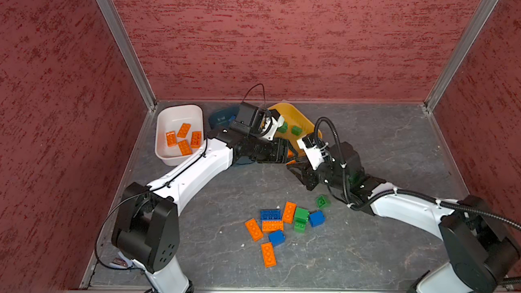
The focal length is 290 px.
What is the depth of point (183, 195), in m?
0.50
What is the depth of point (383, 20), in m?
0.97
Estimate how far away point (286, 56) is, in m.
1.09
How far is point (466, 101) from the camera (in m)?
1.05
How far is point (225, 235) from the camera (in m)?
0.89
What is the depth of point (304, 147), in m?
0.77
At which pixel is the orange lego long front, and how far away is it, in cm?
(267, 253), 84.7 cm
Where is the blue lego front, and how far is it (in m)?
(278, 237), 0.878 m
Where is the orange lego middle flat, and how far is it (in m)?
(268, 226), 0.885 m
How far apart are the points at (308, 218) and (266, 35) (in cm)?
62.4
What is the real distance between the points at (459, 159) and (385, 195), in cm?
66.3
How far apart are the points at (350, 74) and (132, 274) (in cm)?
99.2
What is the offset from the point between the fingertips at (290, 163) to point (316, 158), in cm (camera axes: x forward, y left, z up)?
-9.1, -6.4, 2.3
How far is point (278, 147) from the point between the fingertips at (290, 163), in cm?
12.3
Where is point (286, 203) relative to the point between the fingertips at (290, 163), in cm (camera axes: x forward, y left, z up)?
8.6, 1.2, -13.9
